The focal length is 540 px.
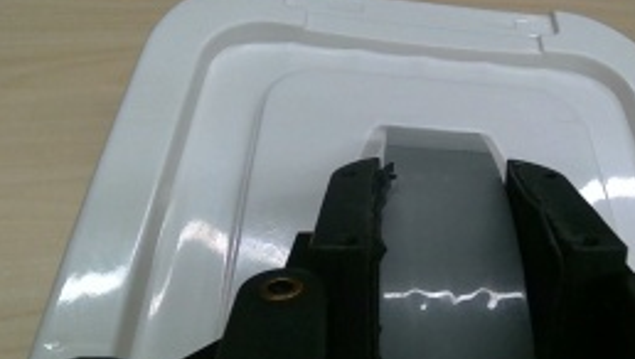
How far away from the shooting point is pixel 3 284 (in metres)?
0.231

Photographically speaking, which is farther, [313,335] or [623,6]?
[623,6]

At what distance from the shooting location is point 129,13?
0.313m

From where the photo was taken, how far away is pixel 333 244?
0.256 feet

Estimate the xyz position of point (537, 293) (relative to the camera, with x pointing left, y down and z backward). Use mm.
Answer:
(-35, 18, -81)

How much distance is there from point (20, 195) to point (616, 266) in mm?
247

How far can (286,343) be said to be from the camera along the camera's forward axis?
64mm

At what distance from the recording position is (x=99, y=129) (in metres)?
0.273

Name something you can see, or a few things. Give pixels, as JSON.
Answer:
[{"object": "grey handle", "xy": [446, 291]}]

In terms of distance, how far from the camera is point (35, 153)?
263mm

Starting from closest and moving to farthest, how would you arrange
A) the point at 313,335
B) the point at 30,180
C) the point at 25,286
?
1. the point at 313,335
2. the point at 25,286
3. the point at 30,180

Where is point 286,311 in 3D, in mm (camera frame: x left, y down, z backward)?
(4, 17, -69)

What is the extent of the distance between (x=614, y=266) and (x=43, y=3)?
324 millimetres

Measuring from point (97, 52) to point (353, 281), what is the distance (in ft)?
0.860

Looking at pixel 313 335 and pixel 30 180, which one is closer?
pixel 313 335

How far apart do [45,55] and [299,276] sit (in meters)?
0.267

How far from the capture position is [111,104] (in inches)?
11.04

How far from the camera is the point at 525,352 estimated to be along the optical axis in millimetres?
80
